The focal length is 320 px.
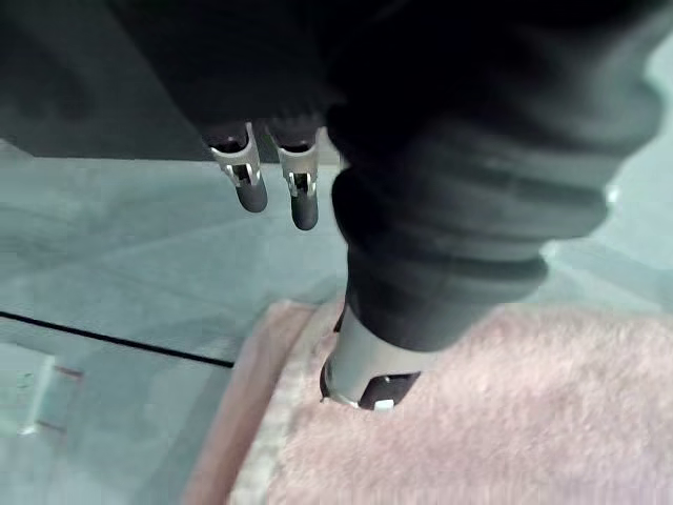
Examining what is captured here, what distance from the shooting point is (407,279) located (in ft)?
0.21

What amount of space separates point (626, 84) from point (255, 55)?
2.34 inches

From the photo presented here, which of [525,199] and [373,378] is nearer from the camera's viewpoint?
[525,199]

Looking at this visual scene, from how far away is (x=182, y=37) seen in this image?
59 mm

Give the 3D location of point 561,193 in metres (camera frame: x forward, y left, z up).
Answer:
(0.054, -0.037, 0.012)

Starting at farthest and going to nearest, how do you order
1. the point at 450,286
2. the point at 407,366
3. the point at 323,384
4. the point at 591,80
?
the point at 323,384, the point at 407,366, the point at 450,286, the point at 591,80

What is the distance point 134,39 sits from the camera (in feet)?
0.20

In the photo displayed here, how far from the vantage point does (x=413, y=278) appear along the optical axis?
63mm

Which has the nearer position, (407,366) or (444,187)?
(444,187)

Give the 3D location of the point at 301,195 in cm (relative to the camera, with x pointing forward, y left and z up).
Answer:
(17.4, 2.4, 3.7)

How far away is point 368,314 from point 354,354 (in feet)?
0.07

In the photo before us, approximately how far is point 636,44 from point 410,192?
3.4cm

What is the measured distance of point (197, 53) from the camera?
62 mm

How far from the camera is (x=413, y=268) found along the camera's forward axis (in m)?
0.06

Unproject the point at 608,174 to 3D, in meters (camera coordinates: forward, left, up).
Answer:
(0.059, -0.049, 0.017)

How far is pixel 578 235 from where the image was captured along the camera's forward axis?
6.9 cm

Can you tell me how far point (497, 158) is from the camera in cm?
4.8

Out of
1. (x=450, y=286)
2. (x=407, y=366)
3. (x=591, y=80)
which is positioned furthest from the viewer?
(x=407, y=366)

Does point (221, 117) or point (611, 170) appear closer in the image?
point (611, 170)

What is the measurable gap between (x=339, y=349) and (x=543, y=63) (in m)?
0.09

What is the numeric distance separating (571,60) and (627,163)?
0.31 metres

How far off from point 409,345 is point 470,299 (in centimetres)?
2.2

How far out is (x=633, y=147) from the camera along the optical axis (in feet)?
0.18
